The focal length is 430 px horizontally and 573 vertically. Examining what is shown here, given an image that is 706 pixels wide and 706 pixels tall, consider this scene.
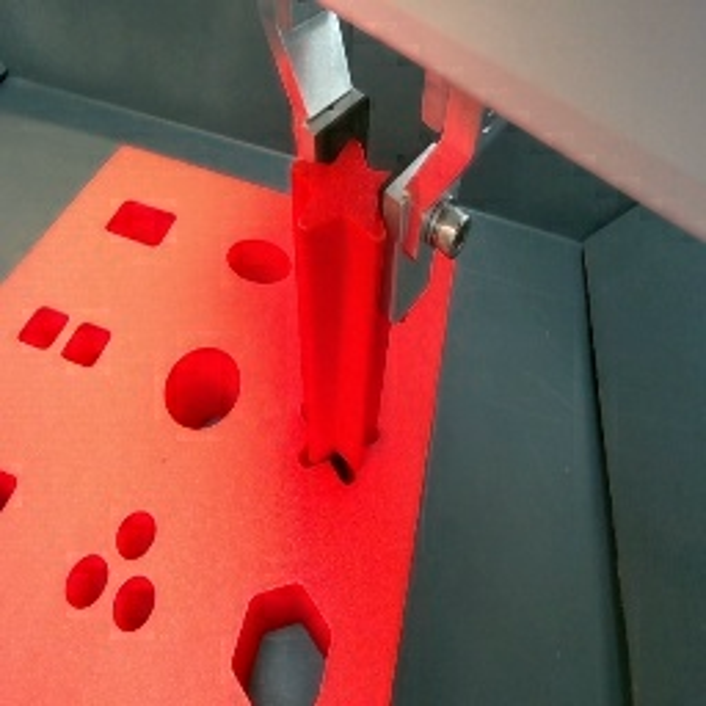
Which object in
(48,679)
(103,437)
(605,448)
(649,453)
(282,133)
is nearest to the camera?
(48,679)

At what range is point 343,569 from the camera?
17.0 centimetres

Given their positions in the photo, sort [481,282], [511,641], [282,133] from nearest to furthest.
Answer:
[511,641], [481,282], [282,133]

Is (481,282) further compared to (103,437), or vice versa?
(481,282)

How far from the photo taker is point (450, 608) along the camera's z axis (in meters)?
0.21

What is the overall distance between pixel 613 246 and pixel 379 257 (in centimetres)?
27.9

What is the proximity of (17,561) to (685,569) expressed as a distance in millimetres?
287

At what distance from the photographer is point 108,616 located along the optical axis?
15.5cm

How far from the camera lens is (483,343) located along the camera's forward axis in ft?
0.97

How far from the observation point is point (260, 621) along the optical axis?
18.0cm

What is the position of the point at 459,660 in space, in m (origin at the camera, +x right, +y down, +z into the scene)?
(0.054, 0.110, 0.203)

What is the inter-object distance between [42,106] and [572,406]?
0.47 metres

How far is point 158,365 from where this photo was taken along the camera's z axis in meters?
0.21

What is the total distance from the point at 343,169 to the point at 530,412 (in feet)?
0.65

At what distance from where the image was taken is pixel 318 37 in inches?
4.81

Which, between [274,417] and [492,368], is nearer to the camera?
[274,417]

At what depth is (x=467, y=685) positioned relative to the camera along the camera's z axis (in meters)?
0.20

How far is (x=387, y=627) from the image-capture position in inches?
6.35

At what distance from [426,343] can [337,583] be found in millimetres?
103

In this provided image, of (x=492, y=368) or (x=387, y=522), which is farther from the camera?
(x=492, y=368)

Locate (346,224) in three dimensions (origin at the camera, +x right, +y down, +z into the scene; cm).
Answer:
(0.0, -2.7, 11.9)

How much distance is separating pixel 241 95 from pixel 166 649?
32.1cm

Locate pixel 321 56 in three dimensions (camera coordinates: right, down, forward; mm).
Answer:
(-7, -65, 124)
